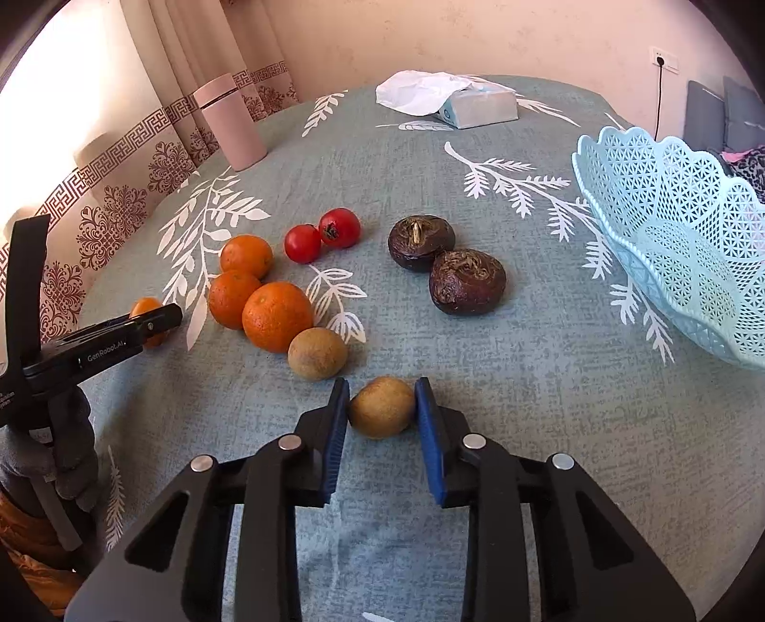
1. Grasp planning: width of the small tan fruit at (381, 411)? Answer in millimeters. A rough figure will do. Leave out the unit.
26
